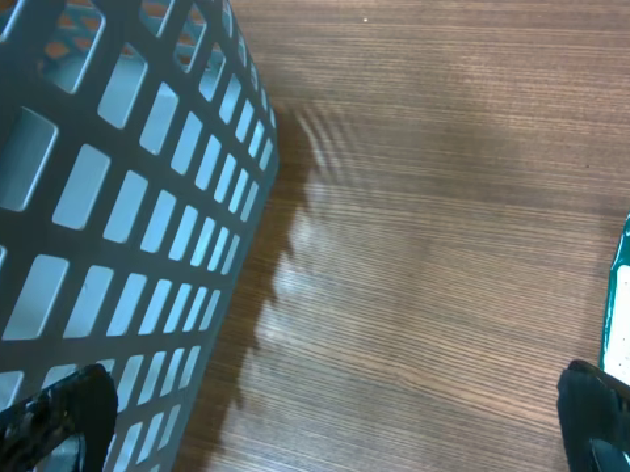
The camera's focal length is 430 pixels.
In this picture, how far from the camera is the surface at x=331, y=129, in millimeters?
340 millimeters or so.

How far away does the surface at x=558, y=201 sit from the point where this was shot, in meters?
It's about 0.279 meters away.

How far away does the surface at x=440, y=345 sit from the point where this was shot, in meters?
It's 0.278 meters away.

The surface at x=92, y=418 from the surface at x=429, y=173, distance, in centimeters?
That's roughly 27.1 centimeters.

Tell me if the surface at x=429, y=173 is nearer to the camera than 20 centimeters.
No.

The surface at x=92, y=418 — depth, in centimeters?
The surface at x=92, y=418 sits about 8.3 centimeters away.

